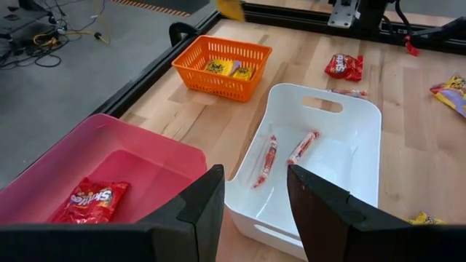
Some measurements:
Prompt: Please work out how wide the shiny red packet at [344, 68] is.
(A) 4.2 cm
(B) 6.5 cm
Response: B

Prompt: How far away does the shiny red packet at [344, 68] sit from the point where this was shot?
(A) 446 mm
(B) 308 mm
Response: A

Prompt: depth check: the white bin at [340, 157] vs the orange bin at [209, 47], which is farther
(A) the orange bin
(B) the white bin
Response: A

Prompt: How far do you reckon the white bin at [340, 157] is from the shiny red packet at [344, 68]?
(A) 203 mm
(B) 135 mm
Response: A

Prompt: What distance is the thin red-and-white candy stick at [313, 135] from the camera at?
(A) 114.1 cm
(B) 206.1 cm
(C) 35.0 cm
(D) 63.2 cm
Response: C

